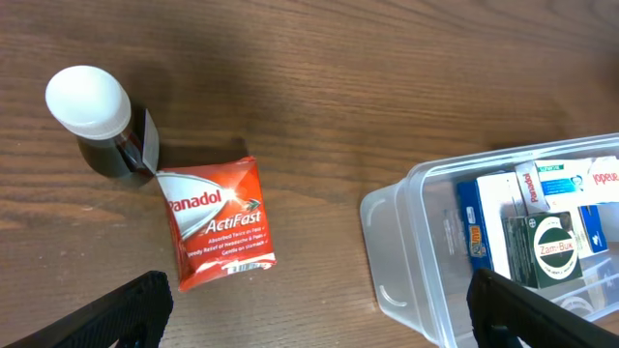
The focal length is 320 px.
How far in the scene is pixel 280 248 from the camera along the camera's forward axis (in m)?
0.261

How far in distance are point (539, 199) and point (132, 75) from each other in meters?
0.382

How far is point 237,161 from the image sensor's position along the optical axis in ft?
0.772

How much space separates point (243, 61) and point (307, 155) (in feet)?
0.336

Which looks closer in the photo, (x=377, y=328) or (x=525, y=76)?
(x=377, y=328)

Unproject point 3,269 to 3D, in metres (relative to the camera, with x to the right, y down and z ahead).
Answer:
(-0.201, 0.061, 0.203)

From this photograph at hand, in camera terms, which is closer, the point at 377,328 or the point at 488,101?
the point at 377,328

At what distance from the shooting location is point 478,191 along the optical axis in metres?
0.300

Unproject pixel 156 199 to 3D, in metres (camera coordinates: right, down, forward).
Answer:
(-0.119, 0.019, 0.239)

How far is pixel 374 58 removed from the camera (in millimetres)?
330

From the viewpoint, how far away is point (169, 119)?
0.832ft

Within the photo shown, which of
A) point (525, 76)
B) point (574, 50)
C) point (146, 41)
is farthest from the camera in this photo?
point (574, 50)

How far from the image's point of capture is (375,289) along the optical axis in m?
0.275

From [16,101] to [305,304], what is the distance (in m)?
0.263

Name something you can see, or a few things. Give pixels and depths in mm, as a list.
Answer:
- white cap (89,109): 137 mm
- red Panadol ActiFast box (215,224): 213 mm

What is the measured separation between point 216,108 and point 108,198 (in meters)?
0.107

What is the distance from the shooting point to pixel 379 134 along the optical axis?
1.028ft

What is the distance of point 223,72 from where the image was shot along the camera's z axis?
10.84 inches
